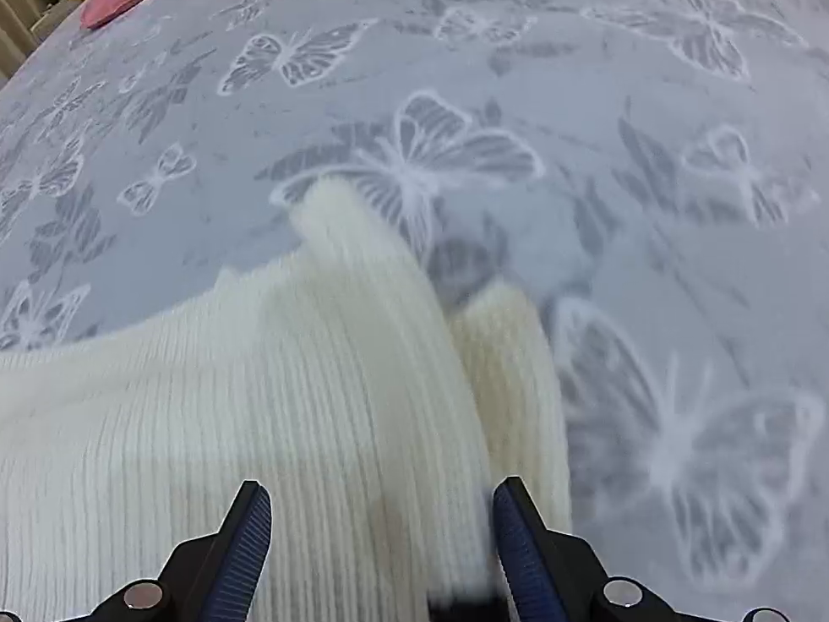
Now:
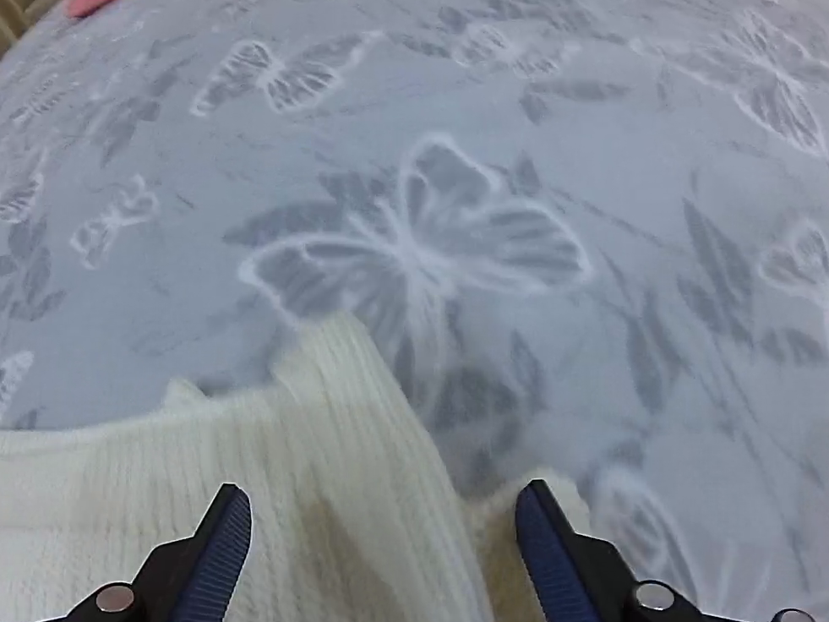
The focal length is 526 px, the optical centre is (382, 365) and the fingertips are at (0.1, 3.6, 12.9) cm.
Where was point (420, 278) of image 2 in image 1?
[413, 186]
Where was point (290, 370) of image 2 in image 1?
[316, 236]
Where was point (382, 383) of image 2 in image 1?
[385, 247]
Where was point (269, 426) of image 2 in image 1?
[301, 285]
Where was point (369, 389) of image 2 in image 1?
[376, 251]
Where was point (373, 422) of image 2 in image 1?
[379, 270]
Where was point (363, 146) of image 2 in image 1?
[364, 103]
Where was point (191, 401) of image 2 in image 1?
[237, 283]
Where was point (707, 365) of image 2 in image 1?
[639, 225]
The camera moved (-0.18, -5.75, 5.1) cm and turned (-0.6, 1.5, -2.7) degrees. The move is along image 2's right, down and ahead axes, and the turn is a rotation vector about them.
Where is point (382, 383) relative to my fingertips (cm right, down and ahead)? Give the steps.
Match in image 1: (385, 247)
Lens distortion: small
Without the rotation = (385, 247) rotated by (0.6, -1.5, 2.7) degrees = (377, 241)
Disparity in y = 241 − 383 = -142 px
Pixels from centre = 241 − 365 = -124 px
Depth = (focal length × move down − pixels from centre × move ahead) ÷ disparity = (526 × (-5.75) − (-124) × 5.1) ÷ (-142) = (-3024.5 − (-632.4)) ÷ (-142) = -2392.1 ÷ (-142) = 16.8 cm
Right of the camera = (x − centre x) × depth ÷ focal length = (382 − 382) × 16.8 ÷ 526 = 0.0 cm
Down from the camera = (y − centre y) × depth ÷ focal length = (383 − 365) × 16.8 ÷ 526 = 0.6 cm
From the fingertips = (right, down, depth) − fingertips = (0.0, 0.6, 16.8) − (0.1, 3.6, 12.9) = (-0.1, -3.0, 3.9) cm
Between the fingers? no
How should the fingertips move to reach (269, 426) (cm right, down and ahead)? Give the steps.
Match in image 1: (301, 285)
Lens distortion: small
Without the rotation = (301, 285) rotated by (0.6, -1.5, 2.7) degrees = (291, 275)
Disparity in y = 275 − 426 = -151 px
Pixels from centre = 275 − 365 = -90 px
Depth = (focal length × move down − pixels from centre × move ahead) ÷ disparity = (526 × (-5.75) − (-90) × 5.1) ÷ (-151) = (-3024.5 − (-459)) ÷ (-151) = -2565.5 ÷ (-151) = 17.0 cm
Right of the camera = (x − centre x) × depth ÷ focal length = (269 − 382) × 17.0 ÷ 526 = -3.7 cm
Down from the camera = (y − centre y) × depth ÷ focal length = (426 − 365) × 17.0 ÷ 526 = 2.0 cm
From the fingertips = (right, down, depth) − fingertips = (-3.7, 2.0, 17.0) − (0.1, 3.6, 12.9) = (-3.8, -1.6, 4.1) cm
Between the fingers? no
